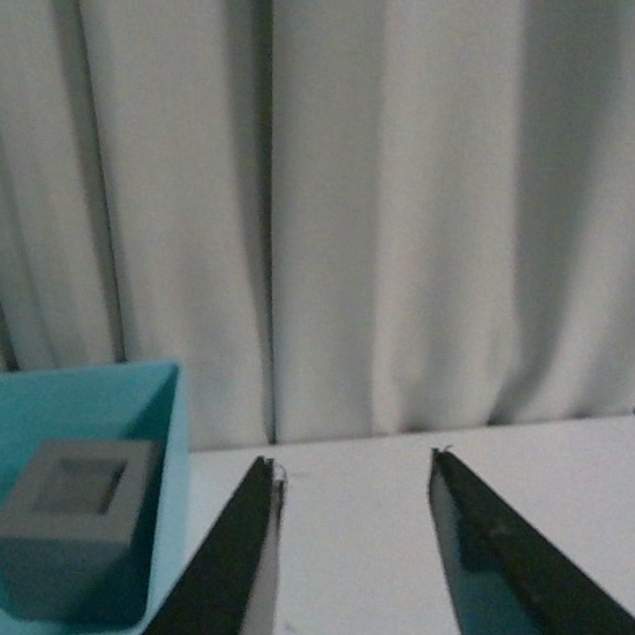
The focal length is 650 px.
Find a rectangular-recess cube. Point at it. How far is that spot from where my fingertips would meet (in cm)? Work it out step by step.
Where the fingertips would meet: pixel (325, 468), depth ≈ 10.0 cm
Rectangular-recess cube: pixel (70, 533), depth ≈ 38.1 cm
Ahead = object depth − fingertip depth = 38.1 − 10.0 = 28.1 cm
Right of the fingertips ≈ -12.9 cm
Down from the fingertips ≈ 10.2 cm
Total distance = √(ahead² + right² + down²) = √(28.1² + (-12.9)² + 10.2²) = 32.6 cm
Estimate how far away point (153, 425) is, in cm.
51.8
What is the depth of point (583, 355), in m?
0.525
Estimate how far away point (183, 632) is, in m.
0.066
